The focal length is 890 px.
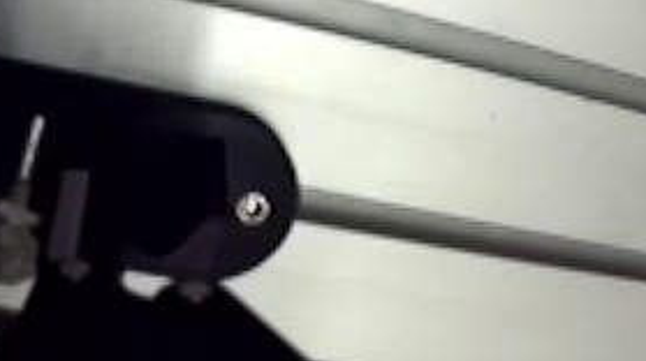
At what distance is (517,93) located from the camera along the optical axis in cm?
23.5

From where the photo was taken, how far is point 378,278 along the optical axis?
24.4 cm

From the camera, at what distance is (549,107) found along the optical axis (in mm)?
238

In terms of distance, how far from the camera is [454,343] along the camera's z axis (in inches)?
10.13

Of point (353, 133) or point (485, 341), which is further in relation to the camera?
point (485, 341)

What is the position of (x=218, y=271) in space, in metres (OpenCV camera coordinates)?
(-0.026, 0.023, 0.222)

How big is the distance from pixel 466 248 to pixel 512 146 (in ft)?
0.104

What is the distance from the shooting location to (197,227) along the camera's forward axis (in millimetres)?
197

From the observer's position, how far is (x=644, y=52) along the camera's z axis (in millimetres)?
238

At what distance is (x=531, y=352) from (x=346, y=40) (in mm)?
115

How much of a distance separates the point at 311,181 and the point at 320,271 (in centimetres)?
2.6

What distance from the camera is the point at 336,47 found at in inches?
8.65

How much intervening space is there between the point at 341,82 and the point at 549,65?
61mm

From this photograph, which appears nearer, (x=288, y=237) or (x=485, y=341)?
(x=288, y=237)

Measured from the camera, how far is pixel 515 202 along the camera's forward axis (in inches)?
9.65

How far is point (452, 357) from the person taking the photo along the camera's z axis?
0.848 ft

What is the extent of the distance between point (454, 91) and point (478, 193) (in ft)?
0.098

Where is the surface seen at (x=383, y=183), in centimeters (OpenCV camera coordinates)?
(1.6, 0.1, 23.4)

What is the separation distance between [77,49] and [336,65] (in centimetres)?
6.4

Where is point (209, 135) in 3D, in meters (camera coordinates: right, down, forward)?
(-0.027, -0.011, 0.211)
